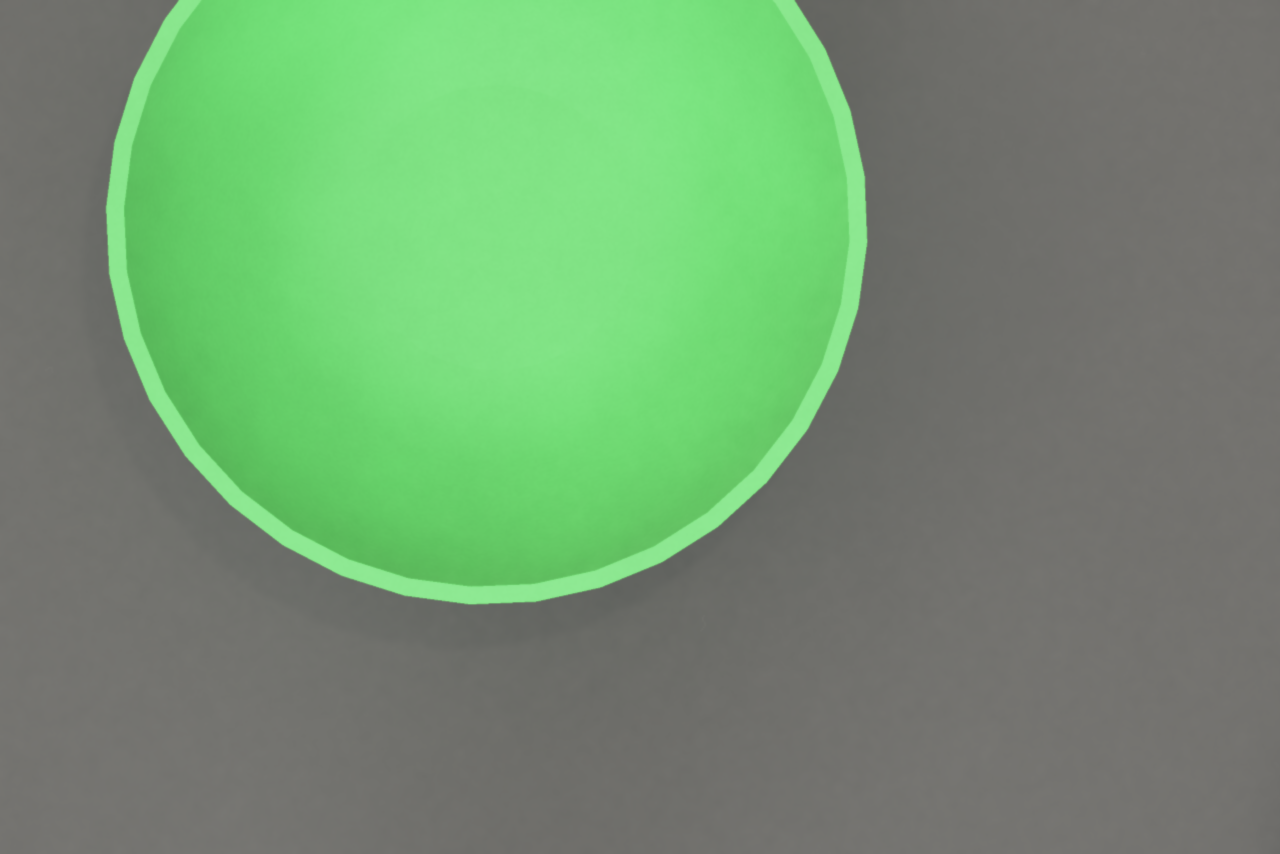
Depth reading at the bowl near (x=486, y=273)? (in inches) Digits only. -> 27.4
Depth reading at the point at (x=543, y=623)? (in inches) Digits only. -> 27.7
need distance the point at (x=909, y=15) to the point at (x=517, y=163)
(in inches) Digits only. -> 3.0
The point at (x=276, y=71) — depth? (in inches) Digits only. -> 26.9
